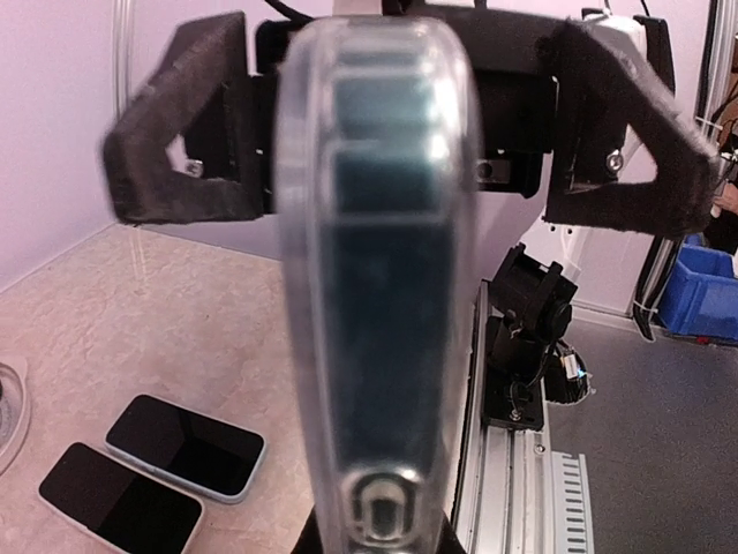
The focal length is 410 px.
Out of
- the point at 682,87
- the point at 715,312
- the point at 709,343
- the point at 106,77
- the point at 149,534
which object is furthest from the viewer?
the point at 106,77

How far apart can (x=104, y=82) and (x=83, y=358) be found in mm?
545

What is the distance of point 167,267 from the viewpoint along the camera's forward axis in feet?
1.97

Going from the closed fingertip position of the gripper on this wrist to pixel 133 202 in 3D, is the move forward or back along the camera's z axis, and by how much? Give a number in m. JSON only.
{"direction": "back", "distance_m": 0.029}

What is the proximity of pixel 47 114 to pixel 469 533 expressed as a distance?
83.2cm

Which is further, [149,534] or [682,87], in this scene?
[682,87]

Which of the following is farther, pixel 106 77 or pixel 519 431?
pixel 106 77

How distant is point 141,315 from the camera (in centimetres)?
48.6

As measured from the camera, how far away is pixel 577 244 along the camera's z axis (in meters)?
0.37

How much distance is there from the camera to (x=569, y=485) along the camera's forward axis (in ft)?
1.06

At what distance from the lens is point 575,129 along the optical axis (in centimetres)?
10.5

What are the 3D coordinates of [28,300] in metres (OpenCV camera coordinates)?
(-0.522, 0.035, 0.468)

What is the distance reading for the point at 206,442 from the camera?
32.6 centimetres

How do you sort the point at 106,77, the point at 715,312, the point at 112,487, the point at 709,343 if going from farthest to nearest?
the point at 106,77, the point at 709,343, the point at 715,312, the point at 112,487

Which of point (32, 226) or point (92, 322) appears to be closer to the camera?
point (92, 322)

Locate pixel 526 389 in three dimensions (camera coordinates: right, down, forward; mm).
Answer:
(176, 126, 424)

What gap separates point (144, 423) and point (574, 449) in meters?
0.43

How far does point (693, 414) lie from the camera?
1.313 feet

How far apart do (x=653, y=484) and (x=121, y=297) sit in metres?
0.71

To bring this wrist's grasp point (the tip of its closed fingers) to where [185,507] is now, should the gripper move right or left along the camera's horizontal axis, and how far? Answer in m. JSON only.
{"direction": "left", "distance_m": 0.148}

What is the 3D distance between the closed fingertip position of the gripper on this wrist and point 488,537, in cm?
26.6

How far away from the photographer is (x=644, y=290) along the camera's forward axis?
1.874 ft

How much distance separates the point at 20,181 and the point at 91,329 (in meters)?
0.32

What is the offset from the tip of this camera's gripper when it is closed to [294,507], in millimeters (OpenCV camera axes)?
(-63, 137, 200)

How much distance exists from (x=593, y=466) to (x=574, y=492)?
0.143 ft

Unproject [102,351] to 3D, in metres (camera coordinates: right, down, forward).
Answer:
(-0.324, 0.089, 0.415)

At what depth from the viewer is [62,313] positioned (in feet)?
1.51
